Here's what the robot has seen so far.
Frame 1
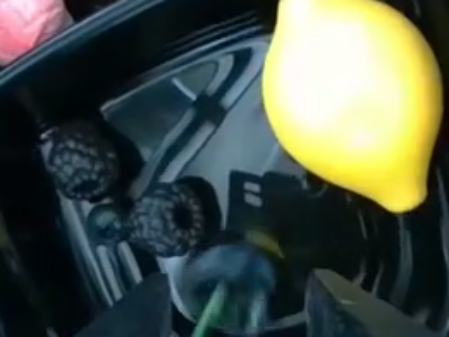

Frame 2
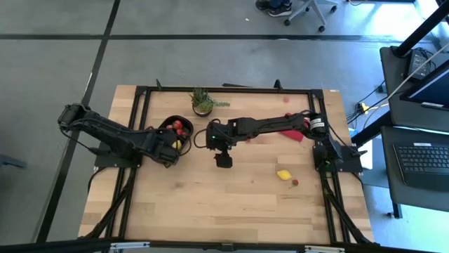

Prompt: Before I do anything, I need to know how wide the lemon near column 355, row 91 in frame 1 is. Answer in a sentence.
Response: For the lemon near column 355, row 91 in frame 1, the width is 0.05 metres.

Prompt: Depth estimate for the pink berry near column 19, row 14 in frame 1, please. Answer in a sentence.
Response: From the lens, the pink berry near column 19, row 14 in frame 1 is about 0.17 metres away.

